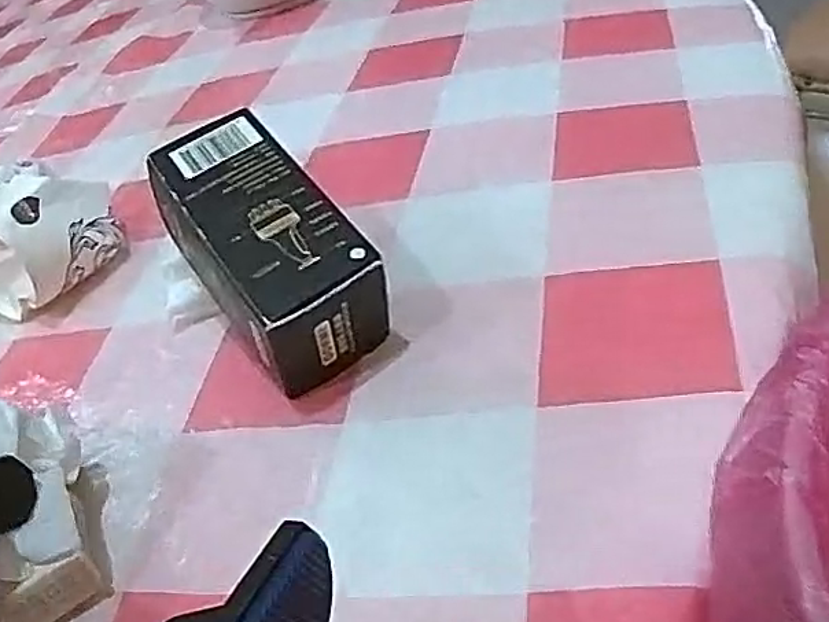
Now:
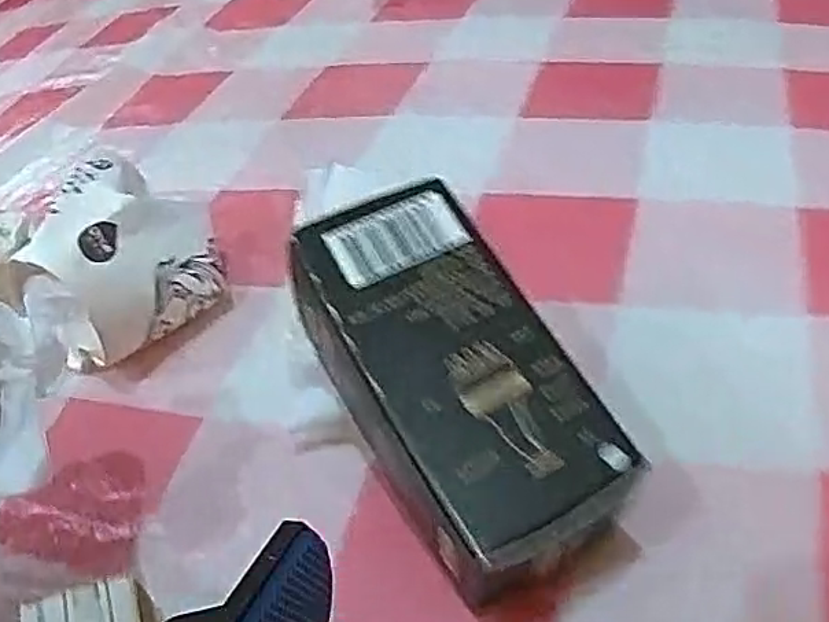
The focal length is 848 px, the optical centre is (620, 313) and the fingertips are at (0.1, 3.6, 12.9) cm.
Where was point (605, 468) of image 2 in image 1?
[353, 261]
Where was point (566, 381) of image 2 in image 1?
[328, 215]
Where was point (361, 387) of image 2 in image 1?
[196, 243]
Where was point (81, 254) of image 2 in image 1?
[13, 220]
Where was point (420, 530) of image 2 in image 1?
[253, 353]
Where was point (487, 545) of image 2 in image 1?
[274, 318]
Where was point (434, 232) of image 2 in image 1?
[240, 140]
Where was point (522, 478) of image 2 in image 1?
[292, 271]
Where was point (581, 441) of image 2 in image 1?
[336, 246]
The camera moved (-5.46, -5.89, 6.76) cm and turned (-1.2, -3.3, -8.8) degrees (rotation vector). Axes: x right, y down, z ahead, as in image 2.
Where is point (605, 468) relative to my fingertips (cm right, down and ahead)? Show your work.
Match in image 1: (353, 261)
Lens distortion: small
Corrected for the turn = (353, 261) rotated by (1.2, 3.3, 8.8) degrees = (417, 208)
Parallax in y = 208 − 468 = -260 px
Pixels from centre = 208 − 313 = -105 px
Depth = (focal length × move down − pixels from centre × move ahead) / parallax = (848 × (-5.89) − (-105) × 6.76) / (-260) = (-4994.72 − (-709.8)) / (-260) = -4284.92 / (-260) = 16.5 cm
Right of the camera = (x − centre x) × depth / focal length = (605 − 620) × 16.5 / 848 = -0.3 cm
Down from the camera = (y − centre y) × depth / focal length = (468 − 313) × 16.5 / 848 = 3.0 cm
From the fingertips = (right, down, depth) − fingertips = (-0.3, 3.0, 16.5) − (0.1, 3.6, 12.9) = (-0.4, -0.6, 3.6) cm
Between the fingers? no
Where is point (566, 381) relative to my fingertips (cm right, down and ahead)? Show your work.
Match in image 1: (328, 215)
Lens distortion: small
Corrected for the turn = (328, 215) rotated by (1.2, 3.3, 8.8) degrees = (400, 160)
Parallax in y = 160 − 381 = -221 px
Pixels from centre = 160 − 313 = -153 px
Depth = (focal length × move down − pixels from centre × move ahead) / parallax = (848 × (-5.89) − (-153) × 6.76) / (-221) = (-4994.72 − (-1034.28)) / (-221) = -3960.44 / (-221) = 17.9 cm
Right of the camera = (x − centre x) × depth / focal length = (566 − 620) × 17.9 / 848 = -1.1 cm
Down from the camera = (y − centre y) × depth / focal length = (381 − 313) × 17.9 / 848 = 1.4 cm
From the fingertips = (right, down, depth) − fingertips = (-1.1, 1.4, 17.9) − (0.1, 3.6, 12.9) = (-1.2, -2.2, 5.0) cm
Between the fingers? no
